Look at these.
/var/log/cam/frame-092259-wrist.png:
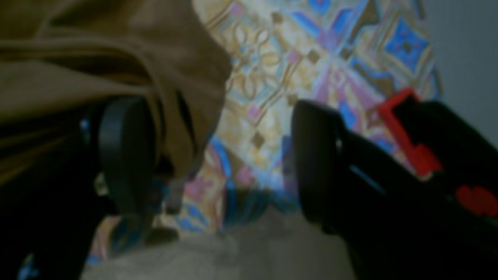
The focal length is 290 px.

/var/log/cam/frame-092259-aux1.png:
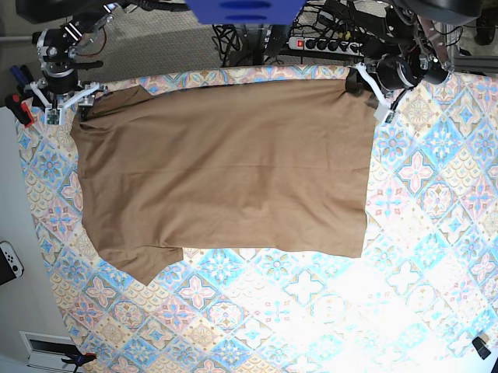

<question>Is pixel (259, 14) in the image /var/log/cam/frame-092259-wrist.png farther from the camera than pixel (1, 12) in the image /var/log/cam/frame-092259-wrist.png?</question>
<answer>yes</answer>
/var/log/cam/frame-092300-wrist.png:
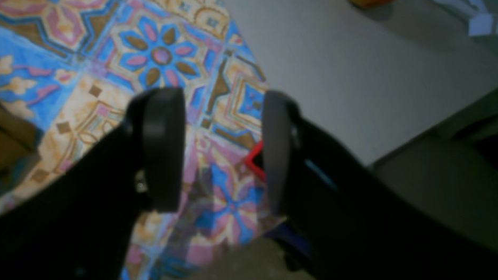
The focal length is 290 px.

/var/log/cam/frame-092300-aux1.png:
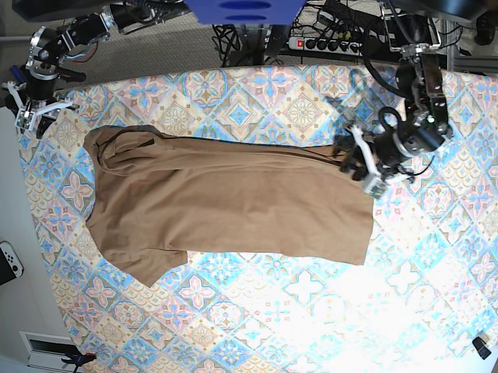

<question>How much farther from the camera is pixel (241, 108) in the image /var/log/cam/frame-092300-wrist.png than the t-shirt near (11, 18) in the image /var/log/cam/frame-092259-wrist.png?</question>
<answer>132mm</answer>
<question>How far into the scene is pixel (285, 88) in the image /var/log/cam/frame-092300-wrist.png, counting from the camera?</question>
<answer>270mm</answer>
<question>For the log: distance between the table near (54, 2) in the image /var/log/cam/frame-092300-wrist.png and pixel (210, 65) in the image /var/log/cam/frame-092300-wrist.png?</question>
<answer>127mm</answer>
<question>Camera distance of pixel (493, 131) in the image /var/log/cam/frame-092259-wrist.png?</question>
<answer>233mm</answer>
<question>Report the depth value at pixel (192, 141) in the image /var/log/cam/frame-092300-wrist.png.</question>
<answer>212mm</answer>
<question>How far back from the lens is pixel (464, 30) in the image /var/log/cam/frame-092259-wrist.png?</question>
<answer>229mm</answer>
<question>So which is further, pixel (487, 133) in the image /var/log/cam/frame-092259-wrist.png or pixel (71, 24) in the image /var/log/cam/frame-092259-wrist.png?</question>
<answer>pixel (487, 133) in the image /var/log/cam/frame-092259-wrist.png</answer>
